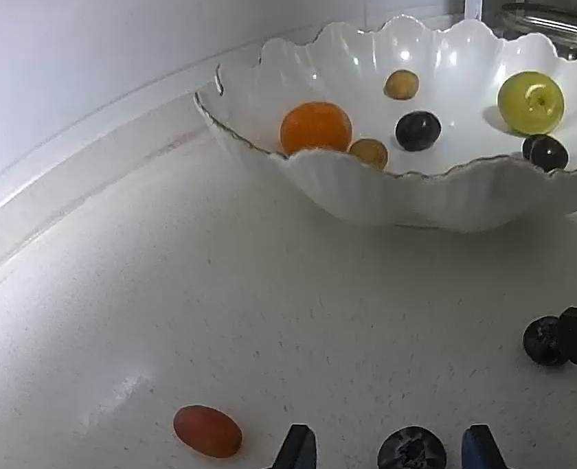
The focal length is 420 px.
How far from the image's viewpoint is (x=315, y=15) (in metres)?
0.402

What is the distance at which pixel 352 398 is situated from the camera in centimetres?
14.9

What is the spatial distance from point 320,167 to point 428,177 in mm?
40

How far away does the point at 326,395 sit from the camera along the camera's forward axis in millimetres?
152

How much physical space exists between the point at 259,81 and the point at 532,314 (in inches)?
9.59

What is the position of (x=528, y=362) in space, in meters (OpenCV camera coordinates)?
(0.094, 0.049, 0.141)

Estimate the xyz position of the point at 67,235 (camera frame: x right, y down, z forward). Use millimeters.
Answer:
(-174, -8, 300)

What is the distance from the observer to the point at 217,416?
0.466ft

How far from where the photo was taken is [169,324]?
0.201 m

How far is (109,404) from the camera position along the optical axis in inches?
6.76

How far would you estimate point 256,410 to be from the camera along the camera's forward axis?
15.4 centimetres

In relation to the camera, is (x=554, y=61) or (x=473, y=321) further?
(x=554, y=61)

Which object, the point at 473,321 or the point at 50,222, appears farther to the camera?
the point at 50,222

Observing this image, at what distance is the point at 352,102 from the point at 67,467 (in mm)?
310

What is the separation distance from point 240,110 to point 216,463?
211 mm

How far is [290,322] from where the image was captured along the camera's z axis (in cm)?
18.4

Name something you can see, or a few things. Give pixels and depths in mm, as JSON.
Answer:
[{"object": "white desk", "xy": [118, 288], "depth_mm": 233}, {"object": "blueberry", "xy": [411, 457], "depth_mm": 112}]

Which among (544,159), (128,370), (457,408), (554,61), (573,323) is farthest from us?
(554,61)
